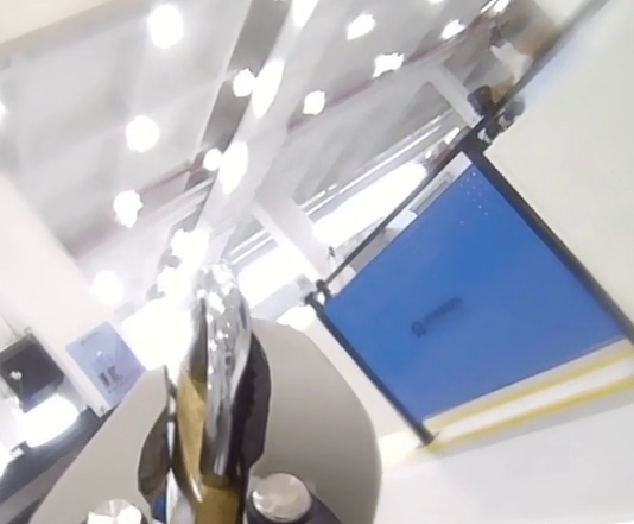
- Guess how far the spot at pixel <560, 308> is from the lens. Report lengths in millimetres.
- 2622 millimetres
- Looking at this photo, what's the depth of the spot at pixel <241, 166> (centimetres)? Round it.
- 561 centimetres
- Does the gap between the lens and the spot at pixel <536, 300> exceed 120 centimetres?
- yes
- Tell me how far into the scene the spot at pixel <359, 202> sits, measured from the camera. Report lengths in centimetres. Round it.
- 660 centimetres
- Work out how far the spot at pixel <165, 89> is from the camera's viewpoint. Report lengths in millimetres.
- 4439 millimetres
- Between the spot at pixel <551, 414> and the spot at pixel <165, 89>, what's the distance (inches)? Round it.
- 135 inches
